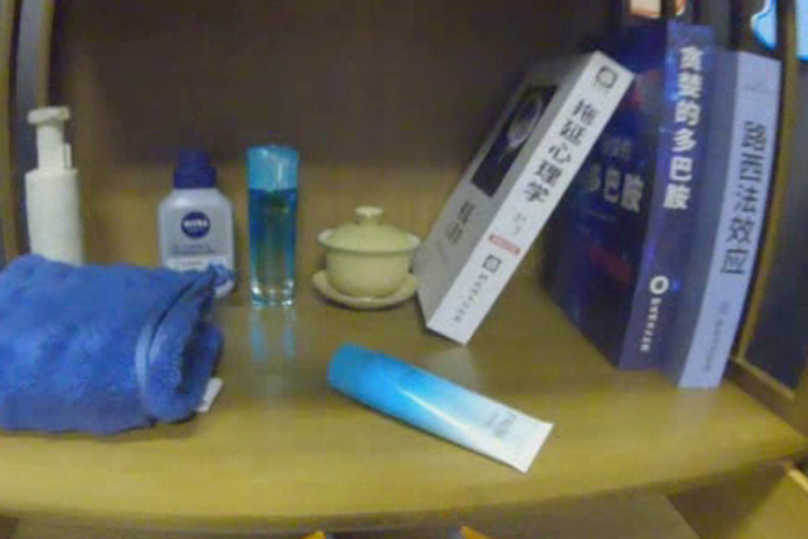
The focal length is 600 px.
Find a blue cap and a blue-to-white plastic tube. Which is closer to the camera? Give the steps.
Blue cap: at (195, 167), depth ≈ 44.1 cm
Blue-to-white plastic tube: at (436, 406), depth ≈ 30.4 cm
Comparison: 30.4 < 44.1
Answer: blue-to-white plastic tube
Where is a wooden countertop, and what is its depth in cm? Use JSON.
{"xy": [349, 455], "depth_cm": 28.4}
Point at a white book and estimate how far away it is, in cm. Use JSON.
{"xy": [519, 191], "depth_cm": 38.6}
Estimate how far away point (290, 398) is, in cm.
33.7
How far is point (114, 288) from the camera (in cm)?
32.3
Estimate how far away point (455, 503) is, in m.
0.252
